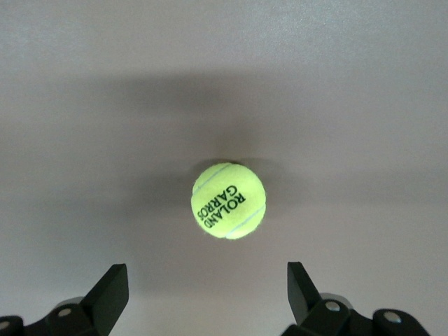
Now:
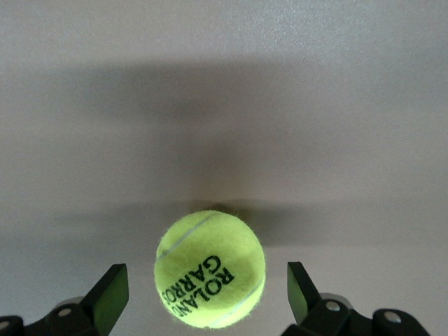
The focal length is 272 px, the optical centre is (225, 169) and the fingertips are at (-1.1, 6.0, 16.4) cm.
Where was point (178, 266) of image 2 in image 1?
[209, 192]
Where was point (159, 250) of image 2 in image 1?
[195, 186]
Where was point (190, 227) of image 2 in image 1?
[216, 171]
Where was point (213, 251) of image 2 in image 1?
[232, 183]
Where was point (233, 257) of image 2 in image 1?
[245, 188]
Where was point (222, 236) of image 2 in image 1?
[238, 175]
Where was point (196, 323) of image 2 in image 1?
[219, 234]
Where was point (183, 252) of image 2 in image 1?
[212, 184]
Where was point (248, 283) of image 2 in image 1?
[254, 205]
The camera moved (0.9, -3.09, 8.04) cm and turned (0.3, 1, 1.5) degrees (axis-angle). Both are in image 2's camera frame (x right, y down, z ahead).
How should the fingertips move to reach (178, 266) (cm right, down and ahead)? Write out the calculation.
Same point in image 1: (209, 192)
Lens distortion: small
Without the rotation = (209, 192) rotated by (-0.3, -1, -1.5) degrees = (205, 194)
Shift in y = 194 - 266 = -72 px
Pixels from centre = 194 - 169 = 25 px
Depth = (focal length * move down - pixels from centre * move ahead) / shift = (272 * (-3.09) - 25 * 8.04) / (-72) = (-840.48 - 201) / (-72) = -1041.48 / (-72) = 14.5 cm
Right of the camera = (x - centre x) * depth / focal length = (178 - 225) * 14.5 / 272 = -2.5 cm
Down from the camera = (y - centre y) * depth / focal length = (266 - 169) * 14.5 / 272 = 5.2 cm
From the fingertips = (right, down, depth) - fingertips = (-2.5, 5.2, 14.5) - (-1.1, 6.0, 16.4) = (-1.4, -0.8, -1.9) cm
Between the fingers? maybe
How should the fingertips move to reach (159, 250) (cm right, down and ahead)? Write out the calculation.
Same point in image 1: (195, 186)
Lens distortion: small
Without the rotation = (195, 186) rotated by (-0.3, -1, -1.5) degrees = (191, 188)
Shift in y = 188 - 250 = -62 px
Pixels from centre = 188 - 169 = 19 px
Depth = (focal length * move down - pixels from centre * move ahead) / shift = (272 * (-3.09) - 19 * 8.04) / (-62) = (-840.48 - 152.76) / (-62) = -993.24 / (-62) = 16.0 cm
Right of the camera = (x - centre x) * depth / focal length = (159 - 225) * 16.0 / 272 = -3.9 cm
Down from the camera = (y - centre y) * depth / focal length = (250 - 169) * 16.0 / 272 = 4.8 cm
From the fingertips = (right, down, depth) - fingertips = (-3.9, 4.8, 16.0) - (-1.1, 6.0, 16.4) = (-2.8, -1.2, -0.4) cm
Between the fingers? maybe
